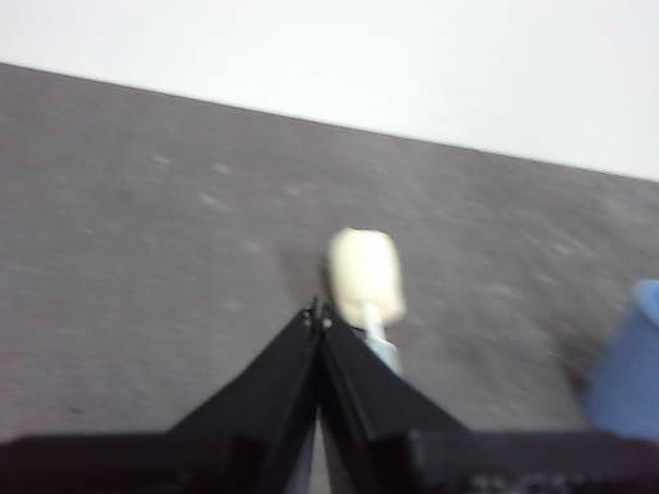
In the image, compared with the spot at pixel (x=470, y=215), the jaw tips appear lower.
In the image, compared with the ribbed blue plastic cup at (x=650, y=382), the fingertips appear higher.
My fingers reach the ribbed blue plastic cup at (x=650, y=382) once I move 9.0 inches right, 7.1 inches down and 8.4 inches forward.
